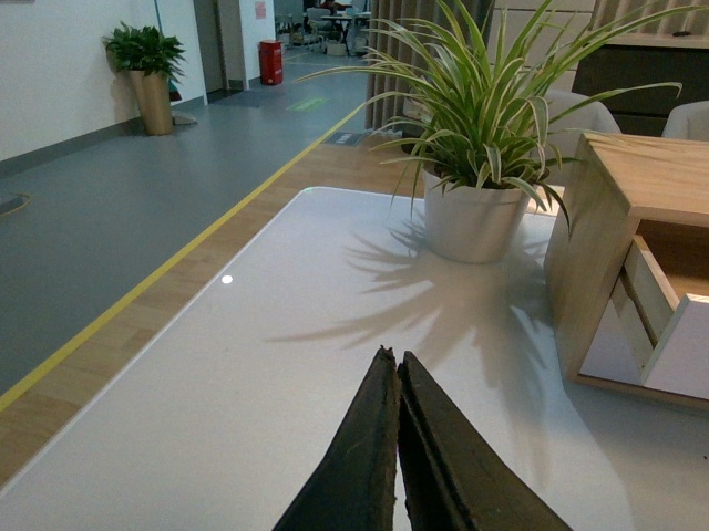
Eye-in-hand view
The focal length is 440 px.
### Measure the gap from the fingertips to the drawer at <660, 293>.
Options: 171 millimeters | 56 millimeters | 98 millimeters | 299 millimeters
299 millimeters

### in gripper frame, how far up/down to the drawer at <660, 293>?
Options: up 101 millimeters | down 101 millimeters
down 101 millimeters

